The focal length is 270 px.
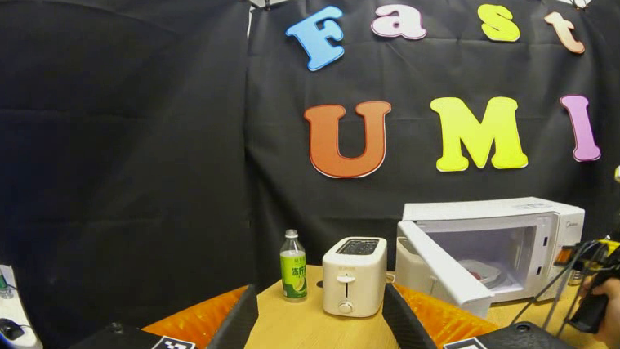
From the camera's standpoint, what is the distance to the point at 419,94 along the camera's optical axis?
2.604 ft

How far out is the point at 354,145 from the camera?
85.4cm

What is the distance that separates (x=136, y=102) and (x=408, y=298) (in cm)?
80.2

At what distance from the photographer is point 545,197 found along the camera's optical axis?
24.14 inches

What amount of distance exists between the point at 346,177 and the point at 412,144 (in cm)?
25.2

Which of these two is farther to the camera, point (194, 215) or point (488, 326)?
point (194, 215)

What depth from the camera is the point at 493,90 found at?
0.70 m

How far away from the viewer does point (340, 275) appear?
464mm

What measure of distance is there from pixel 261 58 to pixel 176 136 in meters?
0.51

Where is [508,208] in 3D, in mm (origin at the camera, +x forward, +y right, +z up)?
(448, 431, -86)

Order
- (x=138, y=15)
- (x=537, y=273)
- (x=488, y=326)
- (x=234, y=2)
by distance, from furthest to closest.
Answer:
(x=234, y=2)
(x=138, y=15)
(x=537, y=273)
(x=488, y=326)

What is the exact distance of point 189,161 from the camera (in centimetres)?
75.1

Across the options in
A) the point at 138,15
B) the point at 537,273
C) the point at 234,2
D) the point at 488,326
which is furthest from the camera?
the point at 234,2

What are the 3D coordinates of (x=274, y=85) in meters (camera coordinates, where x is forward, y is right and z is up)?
(0.937, -0.141, 0.383)

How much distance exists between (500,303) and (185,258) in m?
0.85

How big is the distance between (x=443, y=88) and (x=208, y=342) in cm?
94.1

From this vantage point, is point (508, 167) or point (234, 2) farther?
point (234, 2)

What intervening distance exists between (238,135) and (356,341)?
79.5 centimetres

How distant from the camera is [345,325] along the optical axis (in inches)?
17.00

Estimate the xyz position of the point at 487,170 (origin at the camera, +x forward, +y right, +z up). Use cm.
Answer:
(70.1, 56.7, 1.4)

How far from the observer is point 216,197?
2.683 ft

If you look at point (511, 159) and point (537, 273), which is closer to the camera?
point (537, 273)

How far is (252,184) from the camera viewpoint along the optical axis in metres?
0.94
